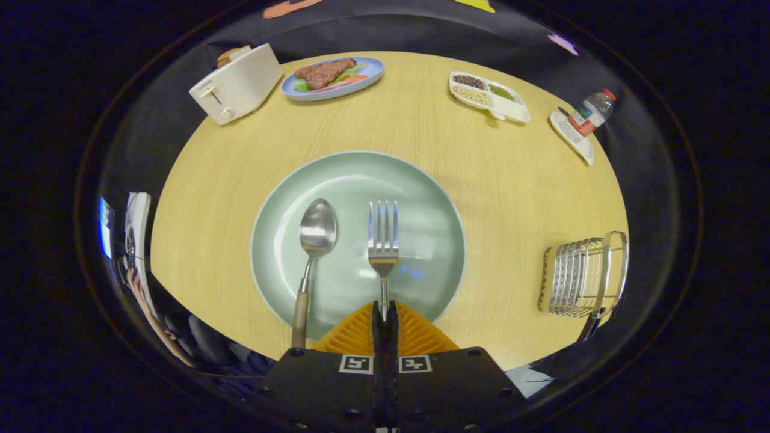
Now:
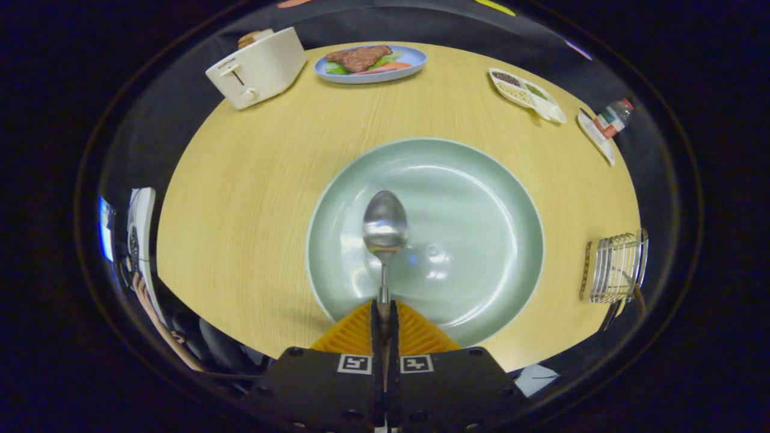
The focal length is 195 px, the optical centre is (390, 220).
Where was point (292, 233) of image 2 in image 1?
[251, 235]
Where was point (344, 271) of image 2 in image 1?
[285, 267]
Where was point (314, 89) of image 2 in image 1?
[280, 107]
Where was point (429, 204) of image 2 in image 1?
[356, 211]
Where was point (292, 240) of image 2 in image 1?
[251, 241]
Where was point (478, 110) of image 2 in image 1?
[426, 118]
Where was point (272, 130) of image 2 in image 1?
[243, 146]
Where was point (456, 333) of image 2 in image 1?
hidden
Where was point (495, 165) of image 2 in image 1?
[421, 171]
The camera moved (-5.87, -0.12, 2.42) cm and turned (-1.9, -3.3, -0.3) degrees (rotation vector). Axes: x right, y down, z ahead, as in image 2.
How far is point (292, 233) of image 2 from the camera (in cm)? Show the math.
In image 1: (251, 235)
Lens distortion: too large to triangulate
Depth ~ 17.5 cm
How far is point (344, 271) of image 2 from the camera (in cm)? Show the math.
In image 1: (285, 267)
Lens distortion: too large to triangulate
Depth ~ 15.7 cm
